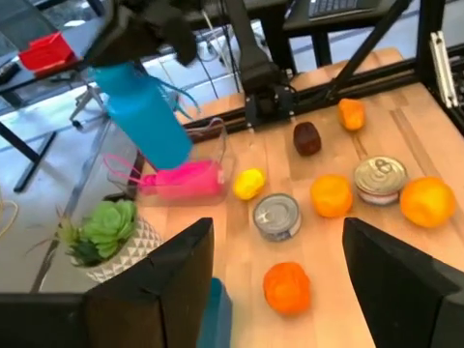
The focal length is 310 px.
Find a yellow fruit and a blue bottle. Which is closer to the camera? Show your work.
Yellow fruit: pixel (428, 198), depth: about 47.1 cm
Blue bottle: pixel (138, 106), depth: about 38.7 cm
Depths: 38.7 < 47.1
Answer: blue bottle
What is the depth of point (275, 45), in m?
1.096
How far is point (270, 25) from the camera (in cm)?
104.5
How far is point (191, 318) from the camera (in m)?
0.080
